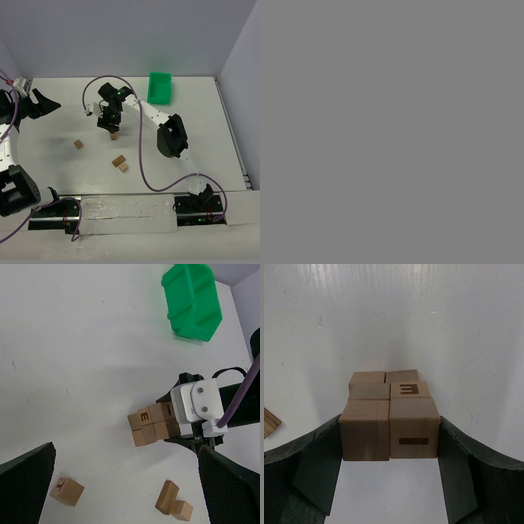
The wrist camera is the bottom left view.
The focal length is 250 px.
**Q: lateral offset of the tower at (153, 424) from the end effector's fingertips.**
3.5 cm right.

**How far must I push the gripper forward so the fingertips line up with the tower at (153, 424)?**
18.0 cm.

